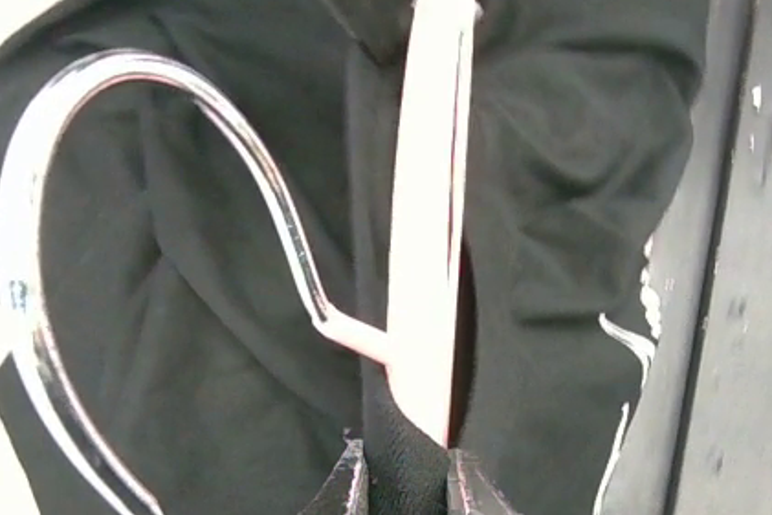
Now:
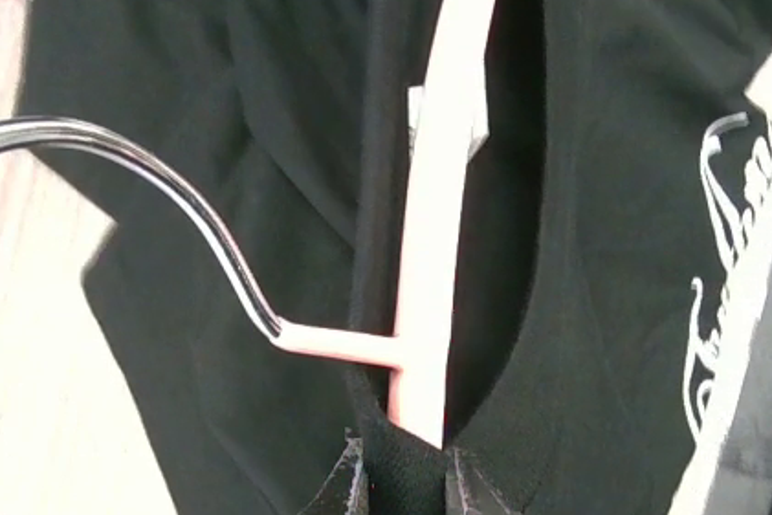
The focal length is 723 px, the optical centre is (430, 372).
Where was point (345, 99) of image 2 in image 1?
[249, 222]
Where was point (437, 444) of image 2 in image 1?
moved
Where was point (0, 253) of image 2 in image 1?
out of view
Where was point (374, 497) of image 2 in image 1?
on the gripper
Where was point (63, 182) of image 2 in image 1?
out of view
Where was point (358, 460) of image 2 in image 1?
on the gripper
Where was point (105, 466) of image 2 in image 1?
out of view
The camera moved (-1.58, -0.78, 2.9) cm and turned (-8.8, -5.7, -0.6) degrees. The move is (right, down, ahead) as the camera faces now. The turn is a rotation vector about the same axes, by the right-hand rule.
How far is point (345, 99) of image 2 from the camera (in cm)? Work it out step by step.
In image 1: (249, 222)
Lens distortion: small
With the camera's turn undone = (249, 222) rotated by (8.8, 5.7, 0.6) degrees = (320, 104)
Disparity in x = 320 - 345 = -25 px
Pixels from centre = 320 - 430 = -110 px
Depth = (focal length * move right - pixels from centre * move ahead) / disparity = (723 * (-1.58) - (-110) * 2.9) / (-25) = (-1142.34 - (-319)) / (-25) = -823.34 / (-25) = 32.9 cm
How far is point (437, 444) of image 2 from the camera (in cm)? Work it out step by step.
In image 1: it moved, so can't triangulate
Depth: about 13.6 cm
